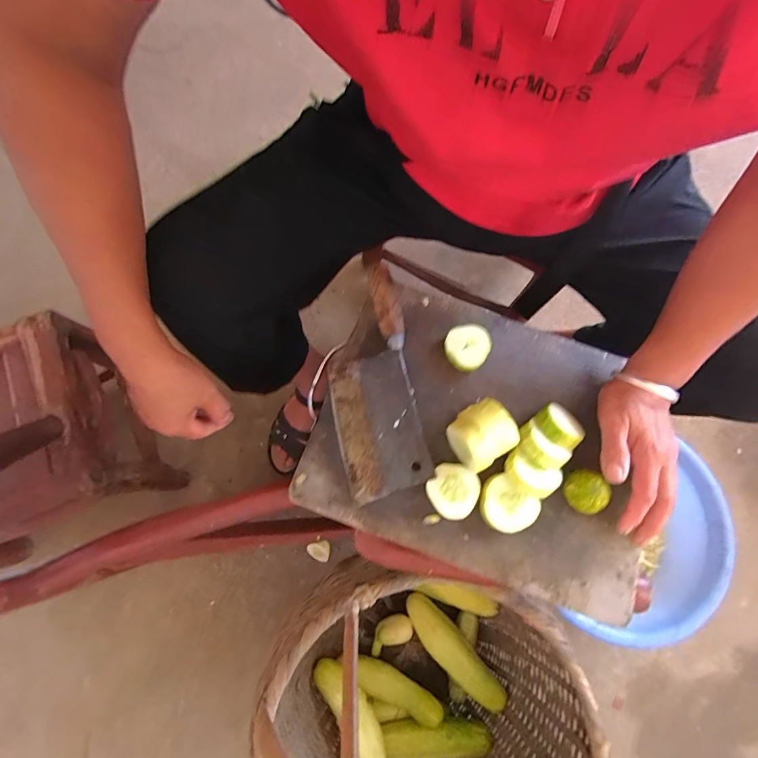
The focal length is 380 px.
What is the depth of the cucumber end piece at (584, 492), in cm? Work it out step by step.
Opposite edges: (562, 492), (612, 492)
Physical size ≈ 5.0 cm
Size in the image = 612 - 562 = 50 px
Distance = focal length × physical size / size in the image = 380 × 5.0 / 50 = 38.0 cm
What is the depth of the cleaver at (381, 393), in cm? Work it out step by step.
Opposite edges: (367, 253), (414, 487)
Physical size ≈ 26.2 cm
Size in the image = √((414 - 367)² + (487 - 253)²) = 239 px
Distance = focal length × physical size / size in the image = 380 × 26.2 / 239 = 41.7 cm
